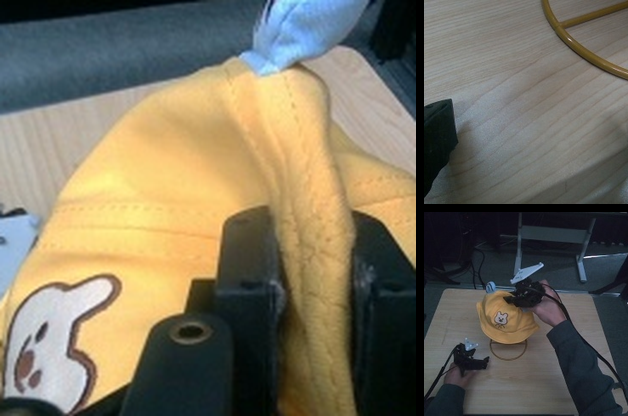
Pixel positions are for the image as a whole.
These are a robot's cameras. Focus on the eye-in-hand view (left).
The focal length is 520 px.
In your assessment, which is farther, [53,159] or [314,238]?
[53,159]

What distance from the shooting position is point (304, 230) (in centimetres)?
8.8

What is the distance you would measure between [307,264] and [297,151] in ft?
0.067

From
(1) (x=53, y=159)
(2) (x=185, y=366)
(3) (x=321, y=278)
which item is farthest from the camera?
(1) (x=53, y=159)

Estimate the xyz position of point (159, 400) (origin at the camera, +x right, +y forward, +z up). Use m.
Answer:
(-0.005, 0.058, -0.022)

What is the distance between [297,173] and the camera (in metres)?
0.092

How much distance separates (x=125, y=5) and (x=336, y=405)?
1.443 m

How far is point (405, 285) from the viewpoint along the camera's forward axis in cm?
7.5

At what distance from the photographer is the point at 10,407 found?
0.199 feet

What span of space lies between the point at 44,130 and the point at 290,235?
0.436 m

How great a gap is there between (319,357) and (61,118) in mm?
457

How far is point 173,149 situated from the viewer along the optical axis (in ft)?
0.451

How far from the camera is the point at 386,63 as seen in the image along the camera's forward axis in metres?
1.529

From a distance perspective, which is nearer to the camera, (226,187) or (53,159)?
(226,187)

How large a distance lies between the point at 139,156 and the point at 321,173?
2.60 inches

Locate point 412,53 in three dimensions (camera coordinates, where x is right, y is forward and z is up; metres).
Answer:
(0.601, 1.497, 0.453)

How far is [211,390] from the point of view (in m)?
0.059

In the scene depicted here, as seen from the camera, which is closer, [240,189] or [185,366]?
[185,366]

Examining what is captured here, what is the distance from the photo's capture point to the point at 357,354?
0.257 feet

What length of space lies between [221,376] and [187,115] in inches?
3.25

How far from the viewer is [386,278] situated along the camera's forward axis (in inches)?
3.03

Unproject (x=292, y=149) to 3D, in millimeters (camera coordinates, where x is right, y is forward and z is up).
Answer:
(15, 94, 11)

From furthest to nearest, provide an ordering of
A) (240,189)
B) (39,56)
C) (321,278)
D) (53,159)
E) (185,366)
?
(39,56)
(53,159)
(240,189)
(321,278)
(185,366)
